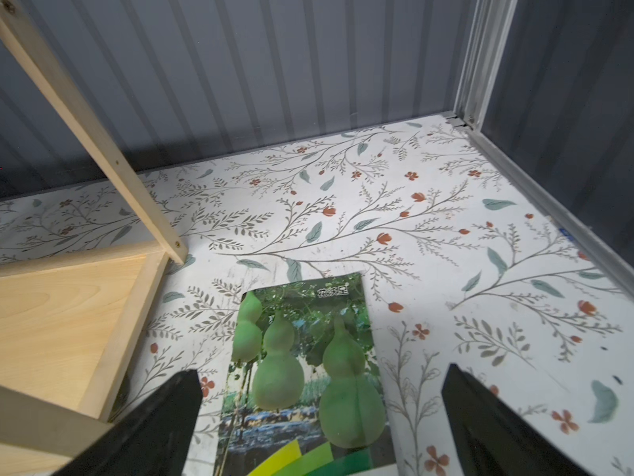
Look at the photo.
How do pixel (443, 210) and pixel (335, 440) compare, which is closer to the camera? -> pixel (335, 440)
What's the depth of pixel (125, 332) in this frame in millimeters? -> 231
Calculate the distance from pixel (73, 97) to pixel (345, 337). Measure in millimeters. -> 264
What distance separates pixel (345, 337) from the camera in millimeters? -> 220
